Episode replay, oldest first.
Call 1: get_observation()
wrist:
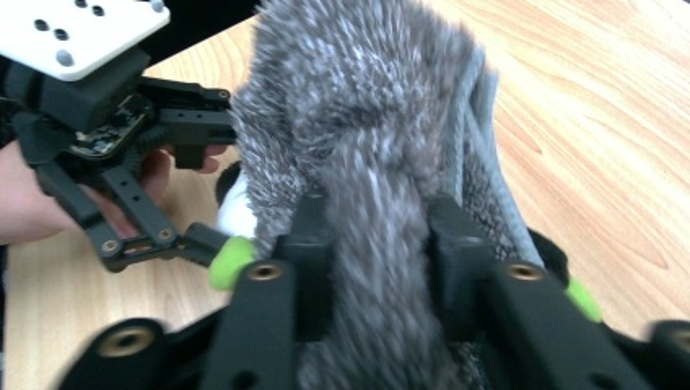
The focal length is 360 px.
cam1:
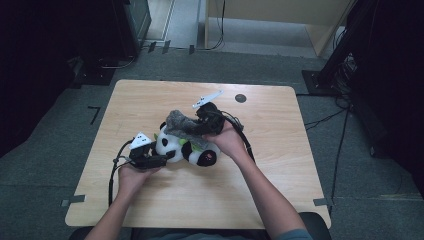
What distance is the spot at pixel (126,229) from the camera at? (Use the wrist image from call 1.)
It's roughly 0.172 metres from the lens.
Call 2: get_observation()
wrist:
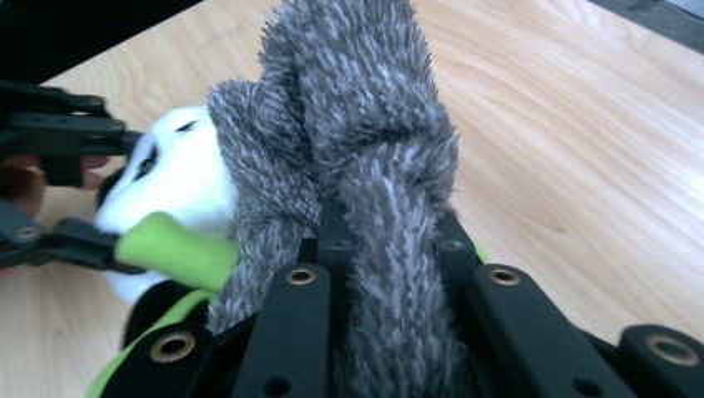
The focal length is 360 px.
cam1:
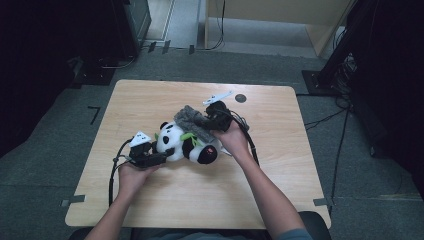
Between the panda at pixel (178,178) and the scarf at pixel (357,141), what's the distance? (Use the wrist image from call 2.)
My estimate is 0.087 metres.
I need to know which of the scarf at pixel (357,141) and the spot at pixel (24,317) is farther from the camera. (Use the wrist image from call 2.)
Looks like the spot at pixel (24,317).
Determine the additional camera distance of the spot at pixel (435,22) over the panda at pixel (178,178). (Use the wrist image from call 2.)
0.177 metres, approximately.
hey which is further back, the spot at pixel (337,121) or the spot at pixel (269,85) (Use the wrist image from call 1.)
The spot at pixel (269,85) is farther.
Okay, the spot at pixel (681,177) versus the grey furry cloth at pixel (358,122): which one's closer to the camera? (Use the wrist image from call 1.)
The grey furry cloth at pixel (358,122) is closest.
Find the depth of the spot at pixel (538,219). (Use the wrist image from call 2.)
About 0.220 metres from the camera.
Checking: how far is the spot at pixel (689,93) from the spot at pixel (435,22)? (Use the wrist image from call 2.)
Somewhere around 0.194 metres.
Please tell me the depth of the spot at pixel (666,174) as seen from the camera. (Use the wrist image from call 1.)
About 0.228 metres from the camera.
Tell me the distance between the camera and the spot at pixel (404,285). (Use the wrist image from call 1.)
About 0.079 metres.
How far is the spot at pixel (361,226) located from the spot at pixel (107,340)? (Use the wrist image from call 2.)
Close to 0.221 metres.
